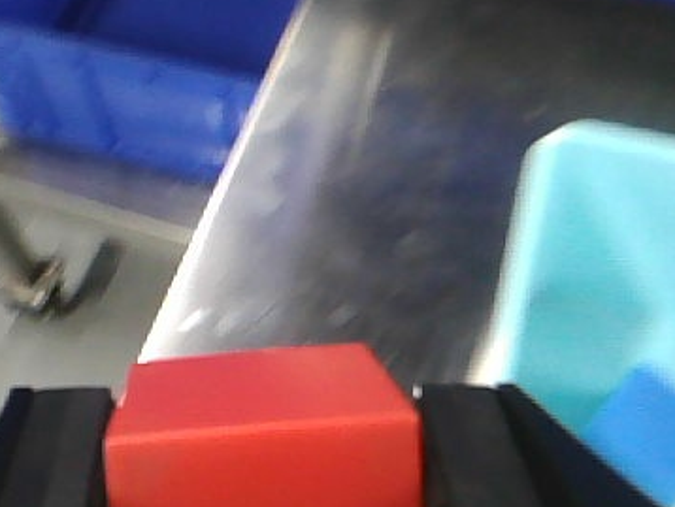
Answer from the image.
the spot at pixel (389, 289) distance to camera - 40.4 cm
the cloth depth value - no cloth in this image
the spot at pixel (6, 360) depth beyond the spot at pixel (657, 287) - 88.7 cm
